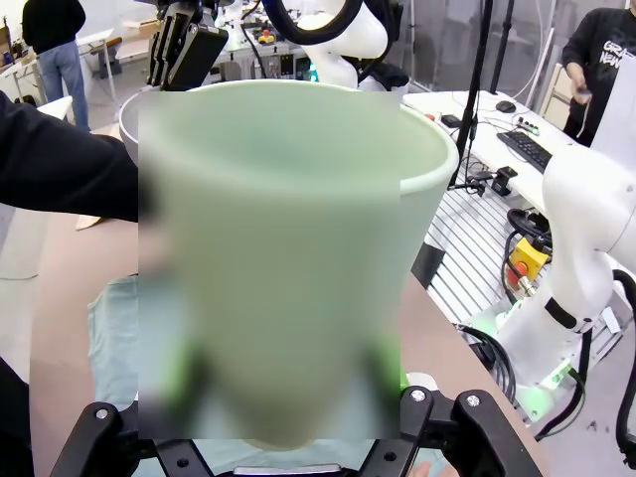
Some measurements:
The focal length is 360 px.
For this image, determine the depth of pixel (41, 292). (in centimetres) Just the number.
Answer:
48.5
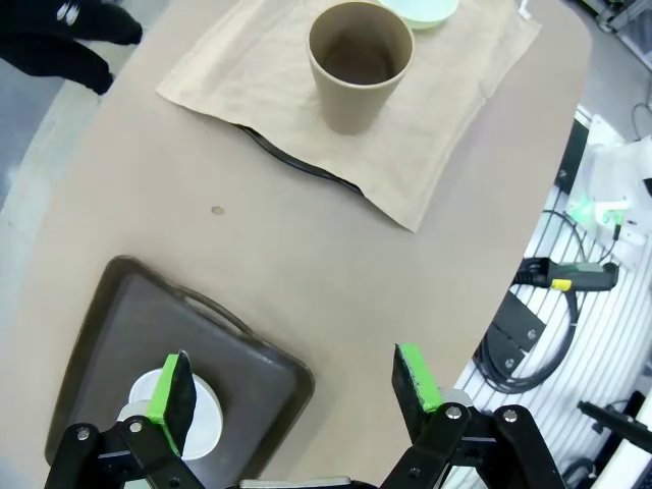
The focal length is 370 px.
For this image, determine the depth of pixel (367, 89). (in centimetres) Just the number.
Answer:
26.0
